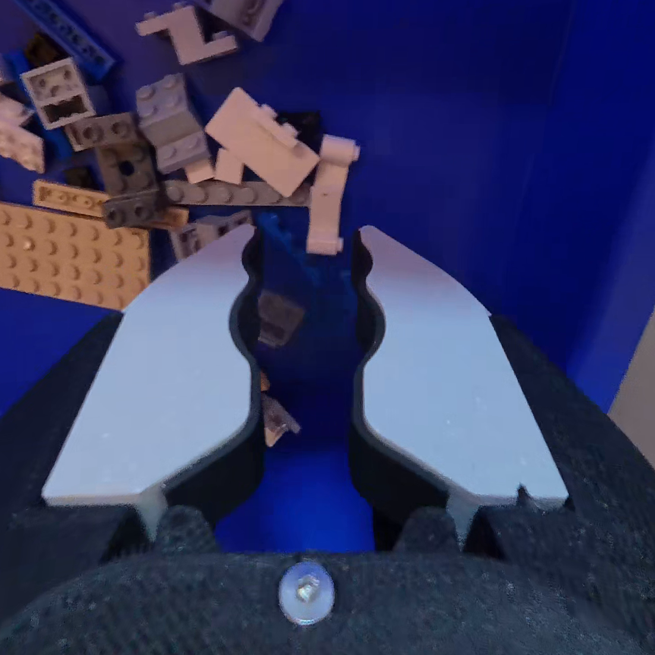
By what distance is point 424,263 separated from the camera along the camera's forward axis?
11.1 cm

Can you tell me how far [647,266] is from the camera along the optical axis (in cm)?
11.4

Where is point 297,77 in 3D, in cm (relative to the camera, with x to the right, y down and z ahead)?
(-0.9, -7.6, 13.5)

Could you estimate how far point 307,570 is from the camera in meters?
0.056

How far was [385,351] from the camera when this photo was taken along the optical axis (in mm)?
88

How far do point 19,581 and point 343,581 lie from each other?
3.7 centimetres

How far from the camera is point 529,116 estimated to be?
140 mm

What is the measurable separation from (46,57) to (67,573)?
0.140 metres

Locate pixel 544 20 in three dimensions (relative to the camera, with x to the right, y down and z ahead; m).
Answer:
(0.061, -0.087, 0.126)

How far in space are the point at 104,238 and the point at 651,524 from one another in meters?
0.153

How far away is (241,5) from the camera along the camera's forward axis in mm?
117

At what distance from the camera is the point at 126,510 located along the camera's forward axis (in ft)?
0.211

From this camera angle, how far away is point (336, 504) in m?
0.189

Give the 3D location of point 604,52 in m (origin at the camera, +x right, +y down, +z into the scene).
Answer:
(0.070, -0.071, 0.116)

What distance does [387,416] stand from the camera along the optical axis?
0.253ft
